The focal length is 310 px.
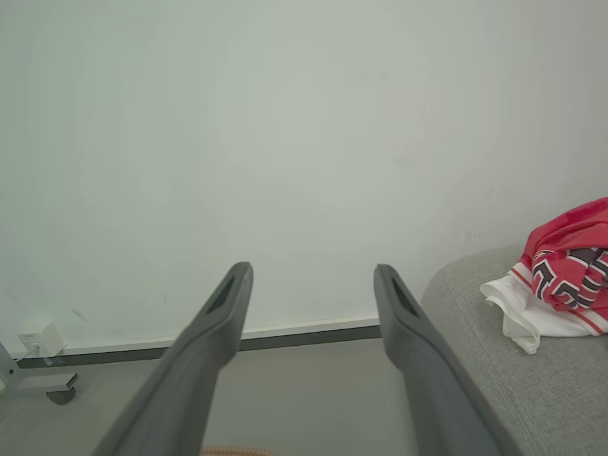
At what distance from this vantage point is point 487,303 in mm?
330

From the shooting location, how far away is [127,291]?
801mm

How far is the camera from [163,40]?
0.58 metres

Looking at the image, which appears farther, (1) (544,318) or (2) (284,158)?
(2) (284,158)

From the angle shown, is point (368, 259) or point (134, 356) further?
point (134, 356)

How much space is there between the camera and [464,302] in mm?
355

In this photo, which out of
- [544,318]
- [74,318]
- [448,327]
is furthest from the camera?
[74,318]

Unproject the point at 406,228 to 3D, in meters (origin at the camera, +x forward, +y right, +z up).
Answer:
(0.661, 0.221, -0.001)

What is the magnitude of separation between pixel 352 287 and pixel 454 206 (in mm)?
290

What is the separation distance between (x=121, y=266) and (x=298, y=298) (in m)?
0.45

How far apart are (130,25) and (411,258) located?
712mm

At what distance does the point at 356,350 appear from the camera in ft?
2.46

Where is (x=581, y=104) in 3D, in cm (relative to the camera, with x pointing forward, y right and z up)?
(53.3, 49.7, 22.3)

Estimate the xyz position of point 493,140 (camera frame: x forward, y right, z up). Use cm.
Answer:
(57.8, 35.6, 16.5)

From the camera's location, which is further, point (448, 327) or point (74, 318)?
point (74, 318)

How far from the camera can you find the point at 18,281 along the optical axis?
32.60 inches

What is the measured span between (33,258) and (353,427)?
34.80 inches

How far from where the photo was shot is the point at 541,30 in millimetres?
505

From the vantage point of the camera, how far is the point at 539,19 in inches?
19.70

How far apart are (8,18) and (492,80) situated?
2.960ft

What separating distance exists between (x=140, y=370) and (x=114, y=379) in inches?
3.08

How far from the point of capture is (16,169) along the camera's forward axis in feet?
2.33

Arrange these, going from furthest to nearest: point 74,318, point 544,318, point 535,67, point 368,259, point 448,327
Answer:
point 74,318, point 368,259, point 535,67, point 448,327, point 544,318
